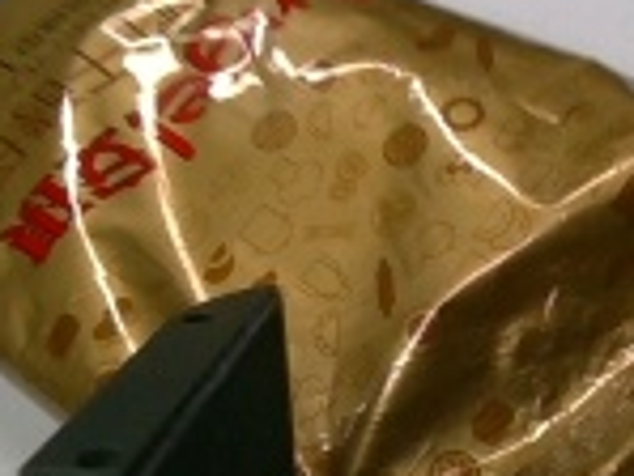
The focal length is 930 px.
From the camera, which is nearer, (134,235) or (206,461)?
(206,461)

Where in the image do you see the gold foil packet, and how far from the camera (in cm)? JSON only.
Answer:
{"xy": [325, 295], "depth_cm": 10.2}

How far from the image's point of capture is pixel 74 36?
15.3cm

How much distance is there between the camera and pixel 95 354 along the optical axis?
10.6 centimetres

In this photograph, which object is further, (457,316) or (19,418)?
(19,418)

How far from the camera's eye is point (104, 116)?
0.469ft

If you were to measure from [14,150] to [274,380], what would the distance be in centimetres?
7.5

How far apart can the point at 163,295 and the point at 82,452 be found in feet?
0.13

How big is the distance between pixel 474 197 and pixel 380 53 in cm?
2.9

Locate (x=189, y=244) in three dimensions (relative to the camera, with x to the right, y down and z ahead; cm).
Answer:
(-1.4, 0.1, 11.1)

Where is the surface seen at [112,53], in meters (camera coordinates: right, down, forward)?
(-0.029, -0.027, 0.149)

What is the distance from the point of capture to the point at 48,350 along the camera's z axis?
0.11 metres

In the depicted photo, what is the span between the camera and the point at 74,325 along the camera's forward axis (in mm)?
108

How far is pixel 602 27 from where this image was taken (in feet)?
0.56

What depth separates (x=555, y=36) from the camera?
0.17 m

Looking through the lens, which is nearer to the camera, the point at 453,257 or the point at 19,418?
the point at 453,257

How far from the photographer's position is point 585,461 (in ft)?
0.30
